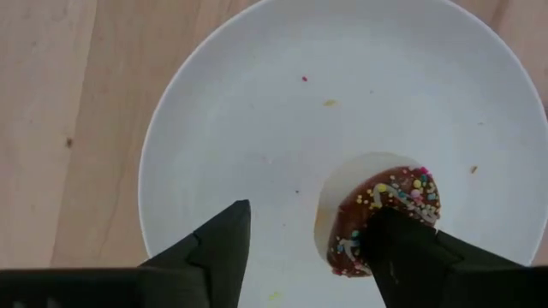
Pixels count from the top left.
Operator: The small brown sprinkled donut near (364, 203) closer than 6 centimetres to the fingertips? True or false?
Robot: true
